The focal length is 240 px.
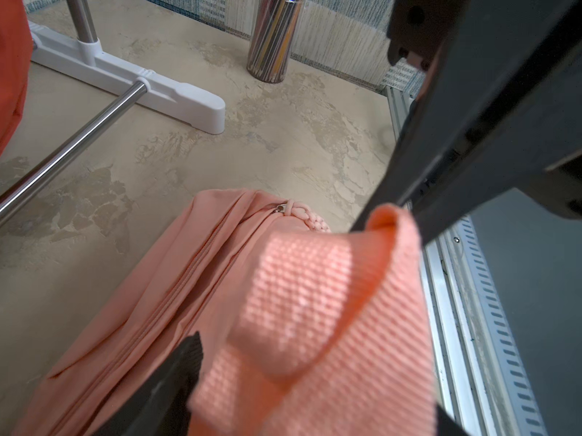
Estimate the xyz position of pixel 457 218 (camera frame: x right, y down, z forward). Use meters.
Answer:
(0.048, 0.000, 0.071)

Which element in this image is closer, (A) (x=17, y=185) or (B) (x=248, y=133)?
(A) (x=17, y=185)

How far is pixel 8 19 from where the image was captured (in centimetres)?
19.4

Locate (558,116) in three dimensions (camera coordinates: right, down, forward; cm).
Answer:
(6.2, -2.2, 5.8)

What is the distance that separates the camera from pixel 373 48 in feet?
1.944

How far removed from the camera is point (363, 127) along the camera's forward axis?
1.669 ft

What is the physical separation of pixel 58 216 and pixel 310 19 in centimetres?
61.6

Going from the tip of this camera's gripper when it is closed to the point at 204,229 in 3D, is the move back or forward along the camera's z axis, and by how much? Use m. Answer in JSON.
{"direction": "forward", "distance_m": 0.162}

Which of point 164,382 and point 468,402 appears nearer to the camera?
point 164,382

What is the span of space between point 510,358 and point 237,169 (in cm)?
42.7

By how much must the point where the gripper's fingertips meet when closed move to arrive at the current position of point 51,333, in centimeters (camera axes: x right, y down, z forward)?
(-19.9, 4.3, 10.6)

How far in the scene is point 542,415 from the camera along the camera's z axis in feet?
0.958

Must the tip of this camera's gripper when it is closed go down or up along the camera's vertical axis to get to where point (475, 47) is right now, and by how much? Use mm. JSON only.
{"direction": "up", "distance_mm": 89}

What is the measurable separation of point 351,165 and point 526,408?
1.187ft

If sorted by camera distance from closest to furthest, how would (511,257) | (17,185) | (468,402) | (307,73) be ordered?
(17,185) → (468,402) → (511,257) → (307,73)

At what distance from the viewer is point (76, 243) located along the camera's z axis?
24.3cm

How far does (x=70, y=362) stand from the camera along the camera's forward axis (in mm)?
185

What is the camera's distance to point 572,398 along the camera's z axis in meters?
0.306

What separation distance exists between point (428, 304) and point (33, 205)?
474 mm

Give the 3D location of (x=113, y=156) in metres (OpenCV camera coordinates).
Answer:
(-0.230, -0.074, 0.308)

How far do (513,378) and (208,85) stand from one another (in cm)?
60.5

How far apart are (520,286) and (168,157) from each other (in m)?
0.553

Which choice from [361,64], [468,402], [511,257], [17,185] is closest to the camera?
[17,185]

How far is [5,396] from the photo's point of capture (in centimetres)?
17.7

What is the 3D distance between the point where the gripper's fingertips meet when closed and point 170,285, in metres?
0.169

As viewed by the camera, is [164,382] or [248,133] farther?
[248,133]

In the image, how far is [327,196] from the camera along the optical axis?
379 mm
